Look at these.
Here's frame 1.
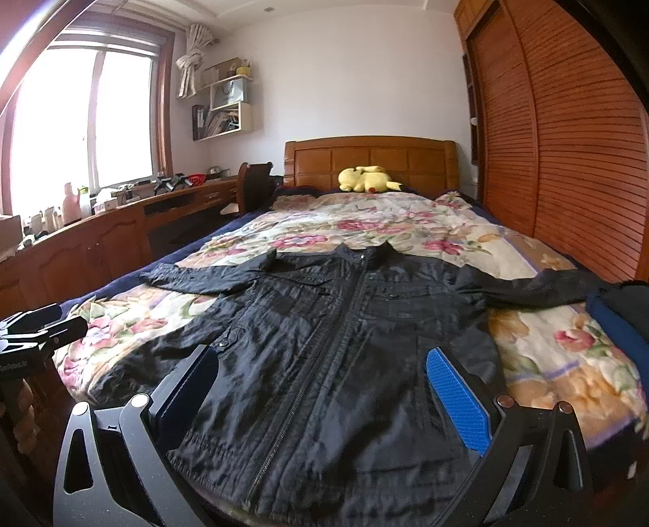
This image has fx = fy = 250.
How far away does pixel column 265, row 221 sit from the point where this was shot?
113.8 centimeters.

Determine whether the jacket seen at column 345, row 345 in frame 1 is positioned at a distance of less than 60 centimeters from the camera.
Yes.

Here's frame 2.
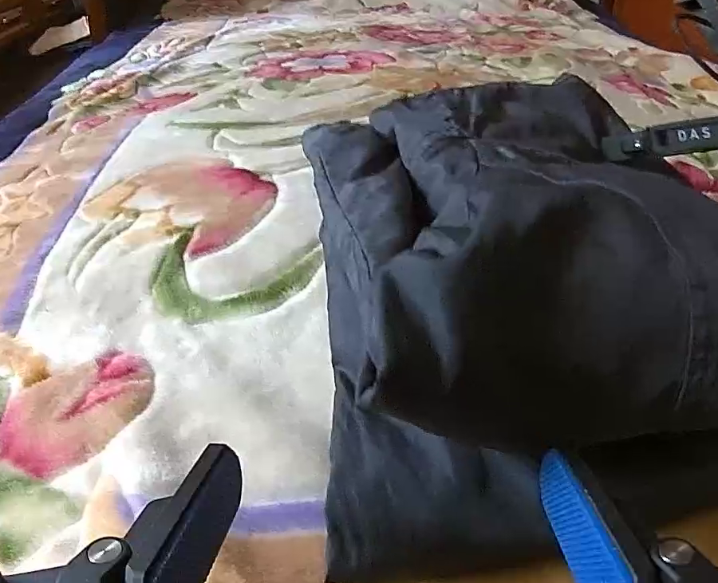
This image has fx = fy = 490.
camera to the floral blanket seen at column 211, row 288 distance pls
23.8 centimeters.

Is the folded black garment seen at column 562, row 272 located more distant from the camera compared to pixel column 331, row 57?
No.

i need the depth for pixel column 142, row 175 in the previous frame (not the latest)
136.4 centimeters.

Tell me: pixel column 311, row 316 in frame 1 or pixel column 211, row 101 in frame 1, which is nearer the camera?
Pixel column 311, row 316 in frame 1.

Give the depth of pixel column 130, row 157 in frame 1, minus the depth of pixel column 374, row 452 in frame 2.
110.1 centimeters.

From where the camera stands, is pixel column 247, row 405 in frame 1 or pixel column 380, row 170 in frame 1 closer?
Pixel column 247, row 405 in frame 1.

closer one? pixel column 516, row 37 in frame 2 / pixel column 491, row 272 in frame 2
Pixel column 491, row 272 in frame 2.

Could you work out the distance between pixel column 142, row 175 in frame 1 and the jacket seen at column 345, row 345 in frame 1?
185.7 centimeters.

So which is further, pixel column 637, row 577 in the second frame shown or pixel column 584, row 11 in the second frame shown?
Pixel column 584, row 11 in the second frame shown.

